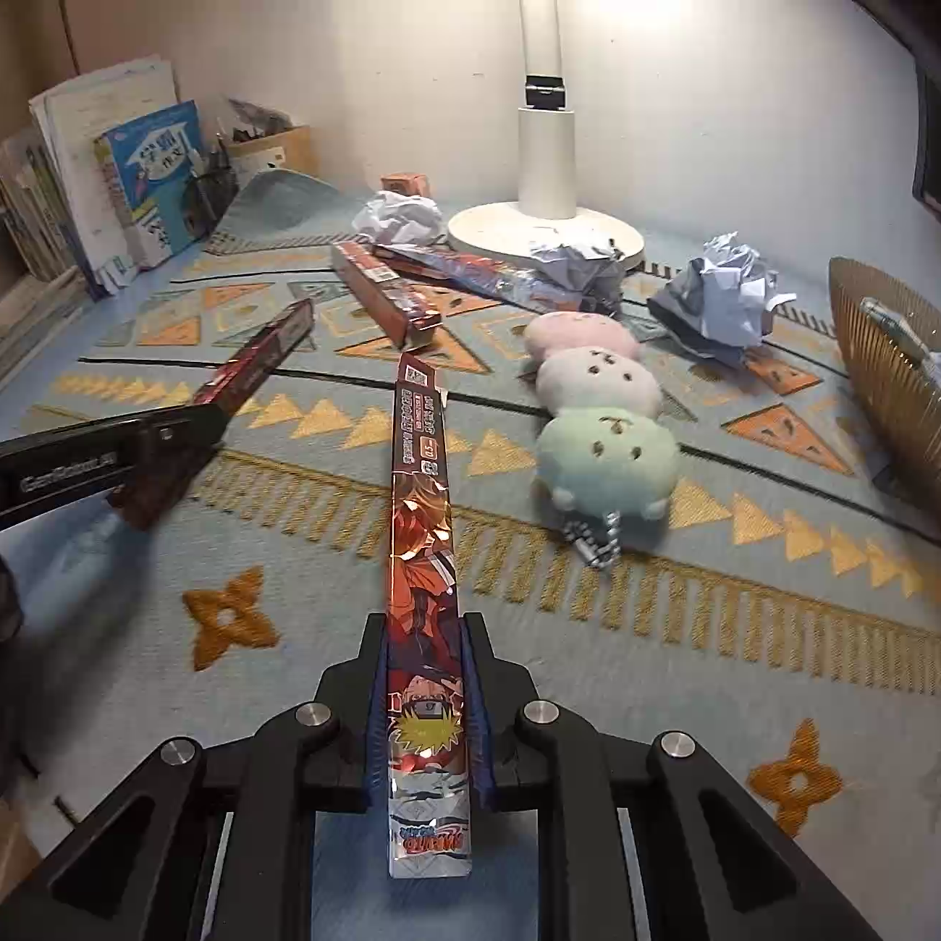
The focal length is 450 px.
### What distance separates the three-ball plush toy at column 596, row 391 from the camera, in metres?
Somewhere near 0.146 m.

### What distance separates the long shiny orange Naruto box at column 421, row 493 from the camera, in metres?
Somewhere near 0.139 m.

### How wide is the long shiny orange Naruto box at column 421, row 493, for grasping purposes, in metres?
Approximately 0.019 m.

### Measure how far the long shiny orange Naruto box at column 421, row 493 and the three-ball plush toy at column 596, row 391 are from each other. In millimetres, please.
That's roughly 73 mm.

